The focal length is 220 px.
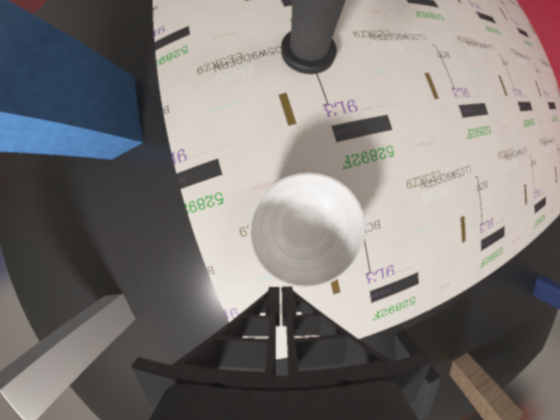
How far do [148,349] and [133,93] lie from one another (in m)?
2.040

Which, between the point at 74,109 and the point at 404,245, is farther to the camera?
the point at 74,109

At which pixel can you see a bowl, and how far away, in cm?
(307, 230), 33.3 cm

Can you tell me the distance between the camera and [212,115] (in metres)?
0.318

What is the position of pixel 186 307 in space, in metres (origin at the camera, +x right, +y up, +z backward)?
(-0.651, -0.683, -1.368)

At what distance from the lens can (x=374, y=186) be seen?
1.073ft

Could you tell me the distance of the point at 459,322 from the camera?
1.370m

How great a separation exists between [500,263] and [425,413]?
59.48 inches

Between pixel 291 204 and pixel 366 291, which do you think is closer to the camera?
pixel 291 204

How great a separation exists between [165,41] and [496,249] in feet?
2.719

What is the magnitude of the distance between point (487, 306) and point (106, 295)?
3.489 meters

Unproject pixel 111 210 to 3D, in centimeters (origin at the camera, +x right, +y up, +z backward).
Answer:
(-121.6, -0.9, -129.5)

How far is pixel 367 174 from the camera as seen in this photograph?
32.5 centimetres

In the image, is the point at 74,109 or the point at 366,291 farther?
the point at 74,109

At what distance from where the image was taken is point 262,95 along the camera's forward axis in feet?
1.026

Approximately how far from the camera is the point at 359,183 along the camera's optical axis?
12.87 inches

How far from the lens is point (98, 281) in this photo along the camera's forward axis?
1374 mm

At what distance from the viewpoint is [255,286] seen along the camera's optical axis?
350 millimetres
